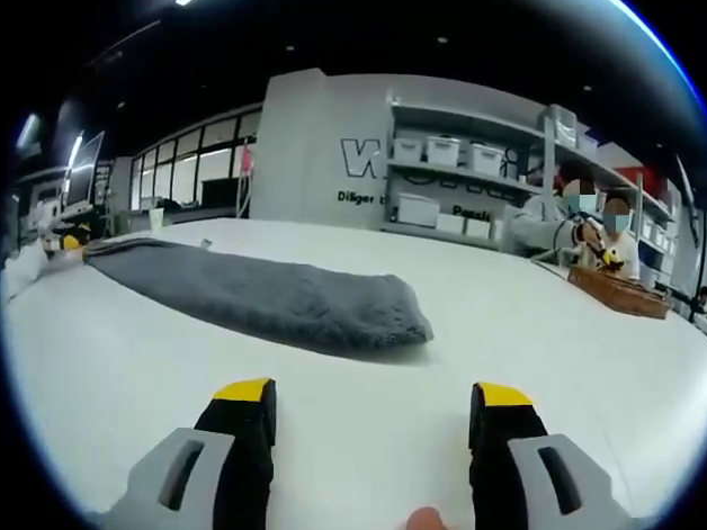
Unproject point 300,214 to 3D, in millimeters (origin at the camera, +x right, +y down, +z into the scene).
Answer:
(-645, -612, 2783)

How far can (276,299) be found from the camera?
8.65 inches

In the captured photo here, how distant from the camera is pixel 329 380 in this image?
0.442ft

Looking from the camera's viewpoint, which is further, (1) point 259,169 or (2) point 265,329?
(1) point 259,169

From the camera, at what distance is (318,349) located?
0.171 m

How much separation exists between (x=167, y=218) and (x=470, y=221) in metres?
2.993

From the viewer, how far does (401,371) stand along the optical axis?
5.83 inches

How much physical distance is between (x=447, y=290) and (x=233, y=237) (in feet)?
1.755

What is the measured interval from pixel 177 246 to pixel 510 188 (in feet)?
9.165

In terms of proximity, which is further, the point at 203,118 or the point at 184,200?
the point at 184,200

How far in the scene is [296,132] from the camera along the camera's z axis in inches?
99.76

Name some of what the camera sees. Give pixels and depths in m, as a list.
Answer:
- grey folded towel (262, 294): 0.229 m

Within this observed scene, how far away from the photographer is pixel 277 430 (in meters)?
0.093

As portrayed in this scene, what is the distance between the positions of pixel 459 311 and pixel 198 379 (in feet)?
0.867

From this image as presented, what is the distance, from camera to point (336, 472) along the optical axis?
7.3 cm

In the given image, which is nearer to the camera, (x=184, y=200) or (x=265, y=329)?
(x=265, y=329)

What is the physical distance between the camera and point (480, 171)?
1.690 m

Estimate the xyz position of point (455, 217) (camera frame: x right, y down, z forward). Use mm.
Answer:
(924, -440, 2007)
